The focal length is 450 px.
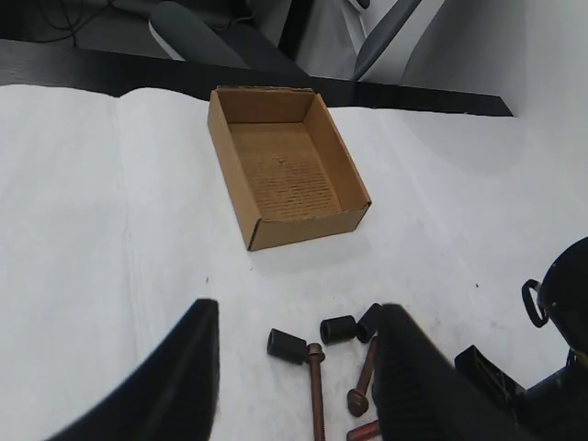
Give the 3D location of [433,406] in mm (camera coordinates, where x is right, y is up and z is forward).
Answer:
(23, -34, 77)

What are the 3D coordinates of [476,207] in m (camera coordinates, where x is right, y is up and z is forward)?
(0.212, -0.007, 0.533)

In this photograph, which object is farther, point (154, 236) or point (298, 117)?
point (298, 117)

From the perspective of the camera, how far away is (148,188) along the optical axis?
39.0 centimetres

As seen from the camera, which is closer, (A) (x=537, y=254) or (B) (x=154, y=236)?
(B) (x=154, y=236)

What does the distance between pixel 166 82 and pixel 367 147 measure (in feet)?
0.777

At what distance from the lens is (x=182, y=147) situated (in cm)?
43.4

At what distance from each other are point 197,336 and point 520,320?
42.3 centimetres

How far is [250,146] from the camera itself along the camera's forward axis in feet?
1.523

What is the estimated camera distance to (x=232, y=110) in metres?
0.468

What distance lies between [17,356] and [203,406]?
24.2 cm

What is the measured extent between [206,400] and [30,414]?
0.740 ft

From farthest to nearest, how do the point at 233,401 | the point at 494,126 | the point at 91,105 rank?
the point at 494,126
the point at 91,105
the point at 233,401

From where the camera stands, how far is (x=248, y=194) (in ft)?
1.210

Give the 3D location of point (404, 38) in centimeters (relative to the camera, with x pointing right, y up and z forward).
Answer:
(16.2, 24.0, 67.3)

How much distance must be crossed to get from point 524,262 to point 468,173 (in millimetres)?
131

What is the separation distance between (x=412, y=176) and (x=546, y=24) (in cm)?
39.6

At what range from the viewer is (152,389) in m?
0.076

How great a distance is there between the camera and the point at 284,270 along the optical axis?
38.2cm

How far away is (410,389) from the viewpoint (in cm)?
8.7

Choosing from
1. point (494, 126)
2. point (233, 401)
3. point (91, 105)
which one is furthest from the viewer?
point (494, 126)

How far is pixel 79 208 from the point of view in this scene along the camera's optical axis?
357 millimetres
